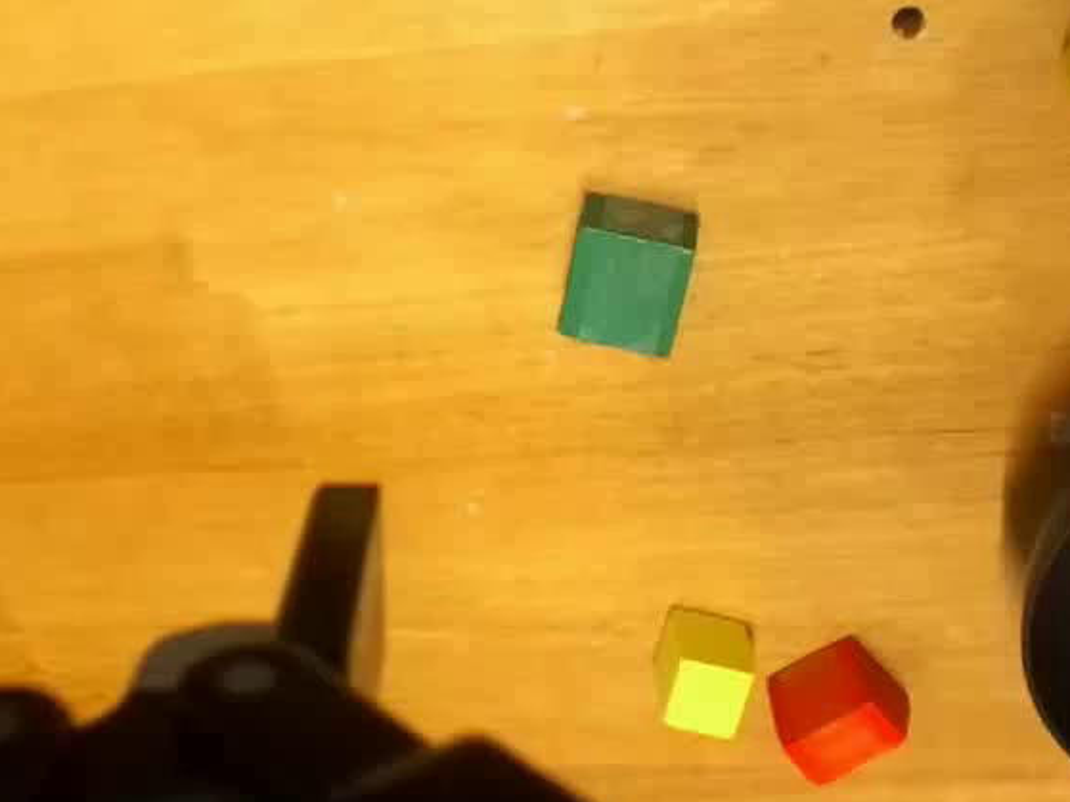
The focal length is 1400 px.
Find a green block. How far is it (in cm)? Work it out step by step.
Pixel: (630, 270)
Opposite edges: (614, 347), (643, 203)
Size in pixels = sqrt((643 - 614)**2 + (347 - 203)**2) = 147 px
True size ~ 4.6 cm
Depth = focal length * true size / size in pixels = 1400 * 4.6 / 147 = 43.8 cm
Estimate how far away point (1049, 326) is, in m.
0.453
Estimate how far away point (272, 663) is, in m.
0.115
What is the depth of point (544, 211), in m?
0.458
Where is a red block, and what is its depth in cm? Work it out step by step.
Pixel: (833, 691)
Opposite edges: (780, 739), (893, 678)
Size in pixels = sqrt((893 - 780)**2 + (739 - 678)**2) = 128 px
True size ~ 4.8 cm
Depth = focal length * true size / size in pixels = 1400 * 4.8 / 128 = 52.5 cm
